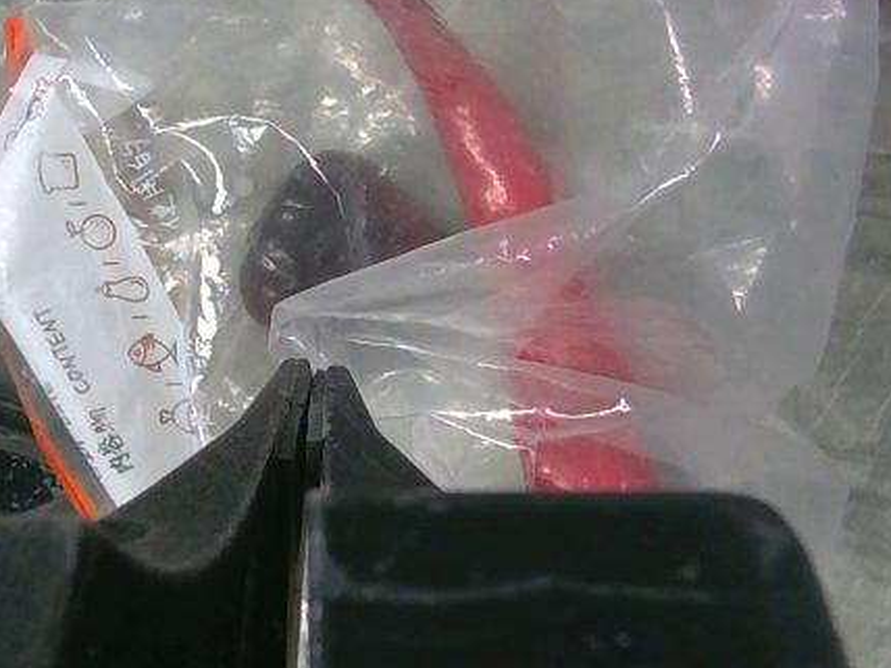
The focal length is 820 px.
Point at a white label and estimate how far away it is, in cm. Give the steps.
Position in the image: (73, 286)
Edge pixels: (9, 332), (147, 254)
Apparent size = √((147 − 9)² + (332 − 254)²) = 159 px
Real size ≈ 3.9 cm
Distance from the camera = focal length × real size ÷ apparent size = 820 × 3.9 ÷ 159 = 20.1 cm
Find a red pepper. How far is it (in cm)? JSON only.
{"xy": [504, 182], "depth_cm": 19.1}
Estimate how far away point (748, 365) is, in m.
0.182
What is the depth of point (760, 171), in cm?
17.8
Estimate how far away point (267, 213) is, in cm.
20.3
